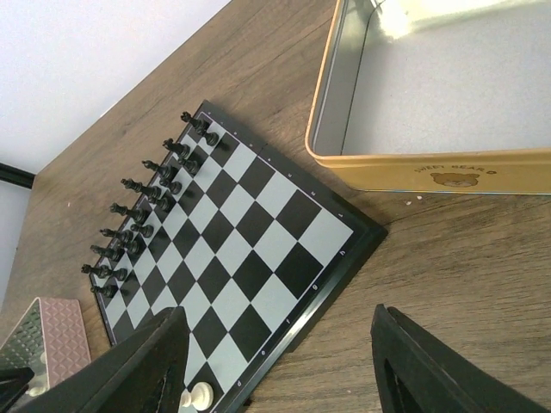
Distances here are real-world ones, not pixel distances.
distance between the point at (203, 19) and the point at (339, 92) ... 37.7 centimetres
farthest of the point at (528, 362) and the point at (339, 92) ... the point at (339, 92)
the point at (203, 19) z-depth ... 53.1 centimetres
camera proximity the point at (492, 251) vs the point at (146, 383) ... the point at (146, 383)
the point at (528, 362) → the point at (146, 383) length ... 19.2 centimetres
